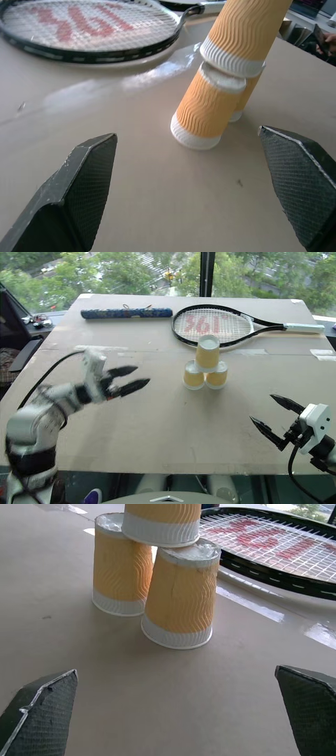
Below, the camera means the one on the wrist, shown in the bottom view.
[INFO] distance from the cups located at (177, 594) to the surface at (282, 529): 0.37 metres
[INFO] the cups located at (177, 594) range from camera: 0.24 metres
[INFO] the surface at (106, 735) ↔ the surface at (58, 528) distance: 0.39 metres
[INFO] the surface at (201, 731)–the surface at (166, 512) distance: 0.16 metres
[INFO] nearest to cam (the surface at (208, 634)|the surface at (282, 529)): the surface at (208, 634)
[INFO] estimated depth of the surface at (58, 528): 0.45 metres
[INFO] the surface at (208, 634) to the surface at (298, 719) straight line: 0.18 metres
